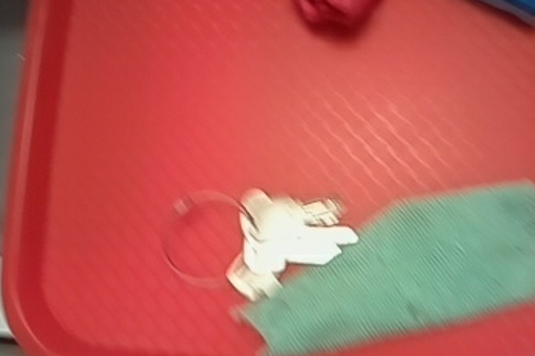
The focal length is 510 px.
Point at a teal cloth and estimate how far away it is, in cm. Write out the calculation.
Pixel: (440, 260)
Opposite edges: (385, 211), (414, 331)
Size in the image = sqrt((414 - 385)^2 + (331 - 211)^2) = 123 px
Actual size: about 6.9 cm
Depth = focal length * actual size / size in the image = 510 * 6.9 / 123 = 28.6 cm
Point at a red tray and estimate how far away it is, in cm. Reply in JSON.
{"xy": [177, 79], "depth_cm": 31.0}
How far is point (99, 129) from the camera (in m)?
0.311
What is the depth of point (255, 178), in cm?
30.1
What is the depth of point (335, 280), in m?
0.288
